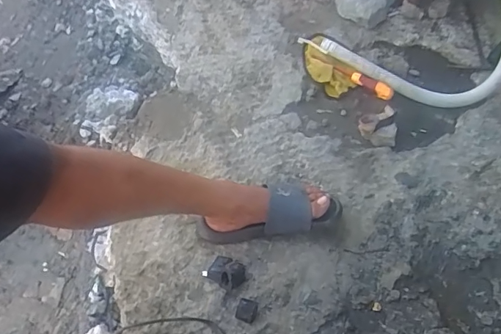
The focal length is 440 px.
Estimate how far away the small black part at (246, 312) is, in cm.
73.6
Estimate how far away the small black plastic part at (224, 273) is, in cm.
76.7
